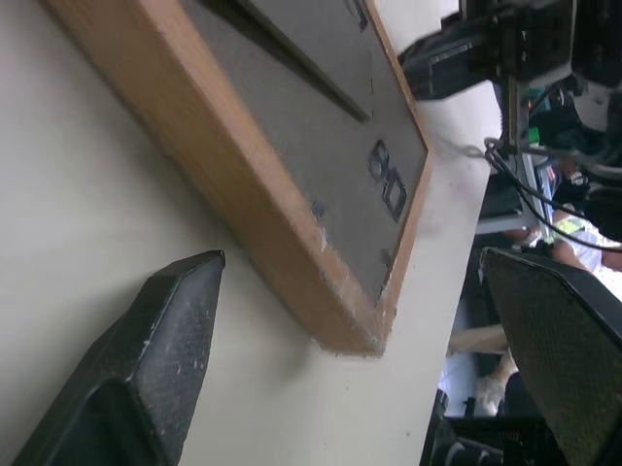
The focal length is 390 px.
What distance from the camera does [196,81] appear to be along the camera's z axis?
0.08 m

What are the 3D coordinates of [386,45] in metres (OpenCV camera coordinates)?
(0.040, -0.100, 0.200)

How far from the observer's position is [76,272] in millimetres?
81

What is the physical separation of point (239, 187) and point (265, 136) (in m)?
0.02

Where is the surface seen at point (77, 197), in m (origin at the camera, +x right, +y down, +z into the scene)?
(-0.051, -0.008, 0.082)

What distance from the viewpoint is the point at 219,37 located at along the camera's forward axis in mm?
92

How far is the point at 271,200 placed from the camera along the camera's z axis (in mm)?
91

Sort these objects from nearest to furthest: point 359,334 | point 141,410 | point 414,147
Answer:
point 141,410, point 359,334, point 414,147

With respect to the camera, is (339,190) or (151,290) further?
(339,190)

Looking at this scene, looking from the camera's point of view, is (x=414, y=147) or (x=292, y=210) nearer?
(x=292, y=210)

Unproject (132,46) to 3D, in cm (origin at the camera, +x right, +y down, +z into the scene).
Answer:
(-3.7, -3.9, 7.8)

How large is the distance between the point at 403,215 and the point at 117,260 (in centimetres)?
12.5

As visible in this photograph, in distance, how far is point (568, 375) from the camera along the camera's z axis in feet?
0.22

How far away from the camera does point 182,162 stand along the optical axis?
0.312ft

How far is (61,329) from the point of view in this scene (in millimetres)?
78

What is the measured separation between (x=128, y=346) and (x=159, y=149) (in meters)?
0.06

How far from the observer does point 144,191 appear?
0.307ft

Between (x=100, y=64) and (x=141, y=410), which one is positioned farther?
(x=100, y=64)

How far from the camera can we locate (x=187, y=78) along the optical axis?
78 mm

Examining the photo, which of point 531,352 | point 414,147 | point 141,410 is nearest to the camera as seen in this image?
point 141,410

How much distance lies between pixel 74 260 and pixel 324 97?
91mm

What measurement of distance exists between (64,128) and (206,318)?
0.05 m

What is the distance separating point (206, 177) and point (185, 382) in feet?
0.16
